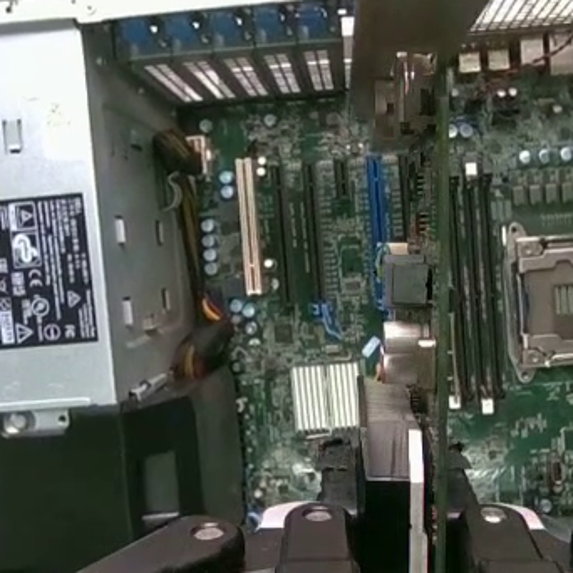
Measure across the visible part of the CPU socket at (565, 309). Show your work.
True span ~ 8.2 cm
Endpoints: (561, 237), (569, 364)
Apparent span = sqrt((569 - 561)**2 + (364 - 237)**2) = 127 px
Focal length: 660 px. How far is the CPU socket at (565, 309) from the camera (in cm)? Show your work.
Distance = focal length * true span / apparent span = 660 * 8.2 / 127 = 42.6 cm
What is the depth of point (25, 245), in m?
0.283
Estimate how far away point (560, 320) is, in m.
0.423
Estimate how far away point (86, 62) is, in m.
0.283
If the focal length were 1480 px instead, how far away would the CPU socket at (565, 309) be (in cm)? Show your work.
Distance = focal length * true span / apparent span = 1480 * 8.2 / 127 = 95.6 cm
